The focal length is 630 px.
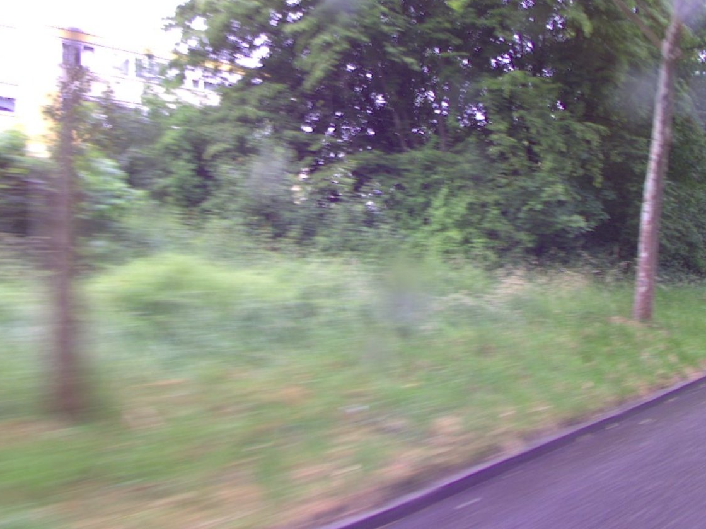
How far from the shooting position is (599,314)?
10720 mm

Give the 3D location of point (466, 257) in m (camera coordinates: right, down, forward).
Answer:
(2.60, -0.15, 14.64)

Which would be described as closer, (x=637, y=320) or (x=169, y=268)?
(x=169, y=268)

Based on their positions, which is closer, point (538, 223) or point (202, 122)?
point (538, 223)

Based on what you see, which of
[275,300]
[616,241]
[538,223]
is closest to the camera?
[275,300]

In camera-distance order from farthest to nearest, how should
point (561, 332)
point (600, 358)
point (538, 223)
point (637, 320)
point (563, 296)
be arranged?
point (538, 223) → point (563, 296) → point (637, 320) → point (561, 332) → point (600, 358)

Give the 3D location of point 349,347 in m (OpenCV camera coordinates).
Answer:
(-0.05, 1.00, 7.78)

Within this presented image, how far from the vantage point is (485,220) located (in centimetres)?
1663

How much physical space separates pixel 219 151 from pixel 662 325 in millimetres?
12988

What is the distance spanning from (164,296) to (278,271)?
7.15 ft

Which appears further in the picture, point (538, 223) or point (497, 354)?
point (538, 223)

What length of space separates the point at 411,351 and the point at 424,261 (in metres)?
5.82

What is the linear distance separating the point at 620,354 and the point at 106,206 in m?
9.29

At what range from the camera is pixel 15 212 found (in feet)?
35.8

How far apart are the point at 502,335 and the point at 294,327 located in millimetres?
3018

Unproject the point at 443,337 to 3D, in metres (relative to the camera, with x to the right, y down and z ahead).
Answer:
(1.26, 0.98, 8.90)

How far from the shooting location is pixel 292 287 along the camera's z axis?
8572 mm

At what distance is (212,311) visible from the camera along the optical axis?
735 centimetres

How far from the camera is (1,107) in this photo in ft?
107

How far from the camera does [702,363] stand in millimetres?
8755

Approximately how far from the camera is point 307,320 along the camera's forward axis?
334 inches

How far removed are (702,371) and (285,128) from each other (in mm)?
12654

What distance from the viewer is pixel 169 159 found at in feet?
52.8
